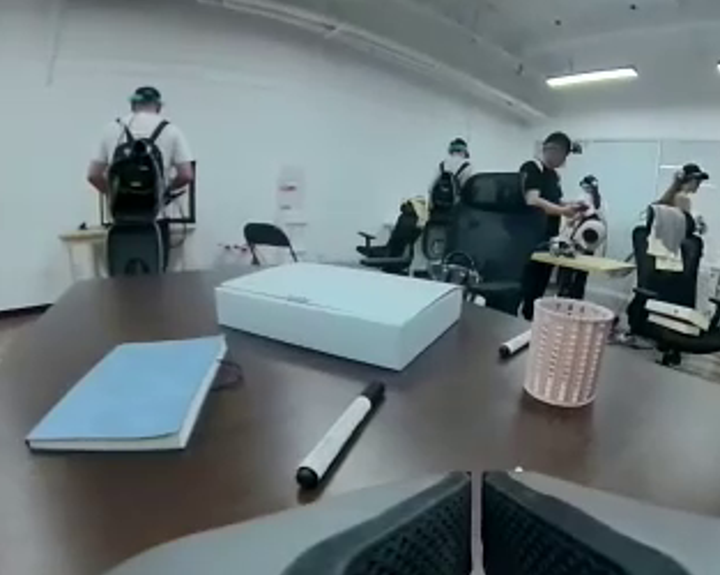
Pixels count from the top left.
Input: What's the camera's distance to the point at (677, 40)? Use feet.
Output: 8.7ft.
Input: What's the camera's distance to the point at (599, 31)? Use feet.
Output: 10.5ft.
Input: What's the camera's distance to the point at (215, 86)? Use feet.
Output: 10.9ft.
